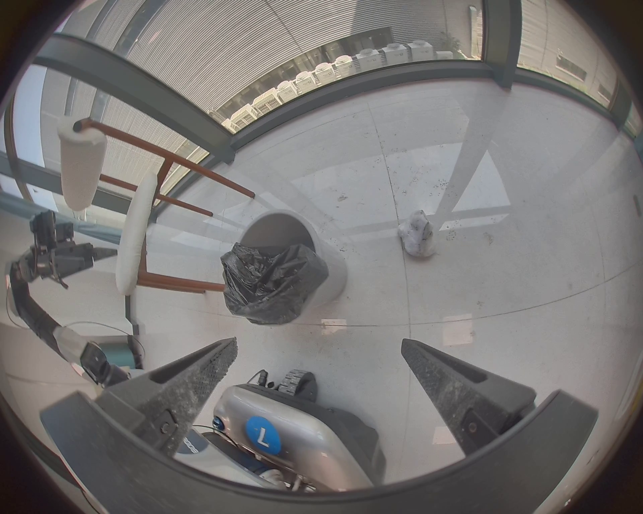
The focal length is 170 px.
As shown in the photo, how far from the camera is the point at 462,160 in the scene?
383 millimetres

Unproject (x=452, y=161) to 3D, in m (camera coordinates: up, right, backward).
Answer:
(0.285, 0.392, -0.397)

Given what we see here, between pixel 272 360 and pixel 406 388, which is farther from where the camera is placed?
pixel 272 360

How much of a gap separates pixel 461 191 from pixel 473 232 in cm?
11.9

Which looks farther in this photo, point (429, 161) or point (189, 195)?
point (189, 195)

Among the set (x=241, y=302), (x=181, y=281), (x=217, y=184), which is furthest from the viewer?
(x=217, y=184)

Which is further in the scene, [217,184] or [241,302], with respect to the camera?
[217,184]

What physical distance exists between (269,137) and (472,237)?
0.961 meters

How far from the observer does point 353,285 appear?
1.586 ft

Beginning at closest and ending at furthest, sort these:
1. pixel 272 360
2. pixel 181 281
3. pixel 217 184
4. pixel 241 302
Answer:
pixel 241 302 → pixel 181 281 → pixel 272 360 → pixel 217 184

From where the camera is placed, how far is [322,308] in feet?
1.681

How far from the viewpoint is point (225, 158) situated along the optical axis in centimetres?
83.5

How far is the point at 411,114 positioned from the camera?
1.523ft

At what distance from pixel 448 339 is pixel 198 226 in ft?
4.196

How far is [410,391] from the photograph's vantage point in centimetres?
36.4

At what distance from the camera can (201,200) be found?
3.149 feet

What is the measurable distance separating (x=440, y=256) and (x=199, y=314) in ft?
3.613

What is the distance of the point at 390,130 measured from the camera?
491mm

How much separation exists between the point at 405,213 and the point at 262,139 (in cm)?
82.0

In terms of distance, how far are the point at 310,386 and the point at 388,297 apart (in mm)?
350

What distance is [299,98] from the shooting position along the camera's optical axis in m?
0.659

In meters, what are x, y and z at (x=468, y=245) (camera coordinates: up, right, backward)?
(0.030, 0.381, -0.363)

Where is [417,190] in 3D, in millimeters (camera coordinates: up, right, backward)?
(191, 275, -438)
